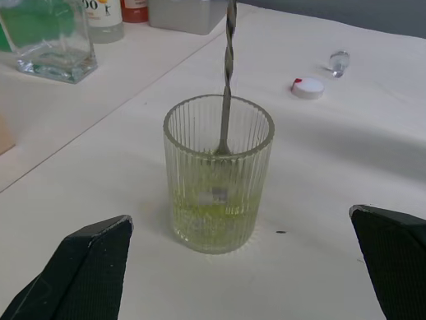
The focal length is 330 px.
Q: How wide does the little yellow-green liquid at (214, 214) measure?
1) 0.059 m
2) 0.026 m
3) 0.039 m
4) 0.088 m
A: 1
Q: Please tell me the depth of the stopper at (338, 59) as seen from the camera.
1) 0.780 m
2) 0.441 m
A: 2
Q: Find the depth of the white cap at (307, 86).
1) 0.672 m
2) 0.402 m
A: 2
